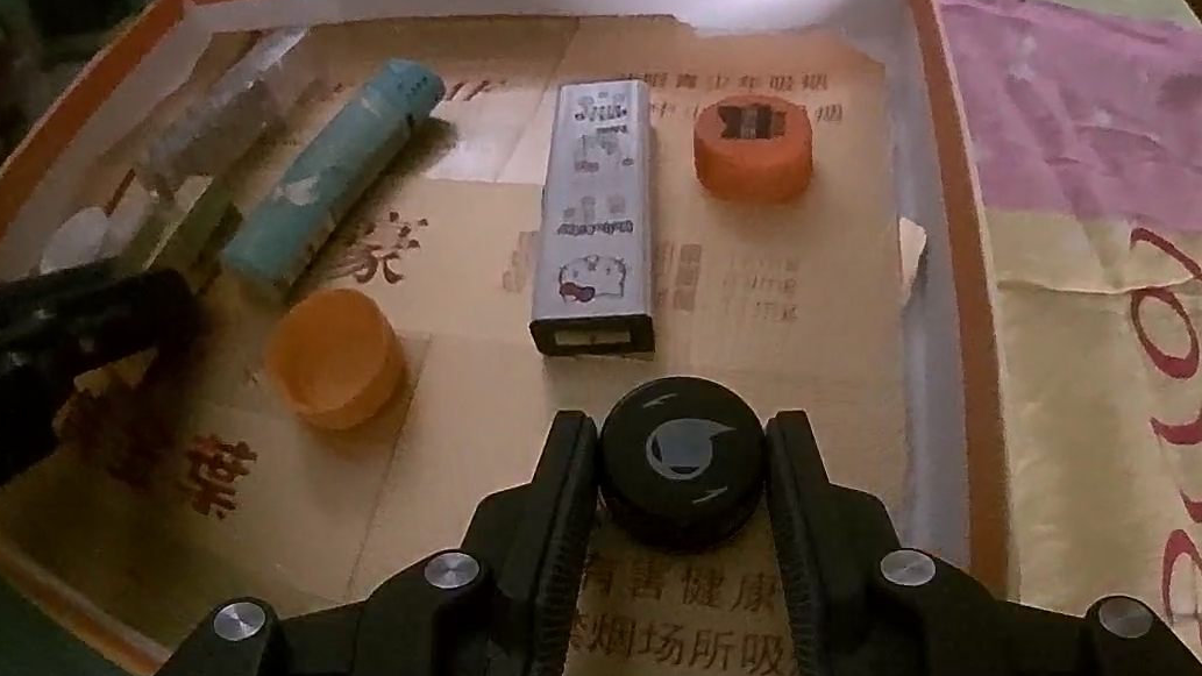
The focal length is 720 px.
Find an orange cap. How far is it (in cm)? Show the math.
Position in the image: (754, 150)
Opposite edges: (694, 148), (811, 148)
Size in the image = 811 − 694 = 117 px
Actual size ≈ 2.8 cm
Distance from the camera = focal length × actual size ÷ size in the image = 720 × 2.8 ÷ 117 = 17.2 cm
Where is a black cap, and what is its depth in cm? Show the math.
Position in the image: (683, 449)
Opposite edges: (676, 549), (688, 377)
Size in the image = √((688 − 676)² + (549 − 377)²) = 172 px
Actual size ≈ 3.1 cm
Distance from the camera = focal length × actual size ÷ size in the image = 720 × 3.1 ÷ 172 = 13.0 cm
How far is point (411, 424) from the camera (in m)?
0.141
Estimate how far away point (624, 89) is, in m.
0.186
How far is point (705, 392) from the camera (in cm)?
12.6
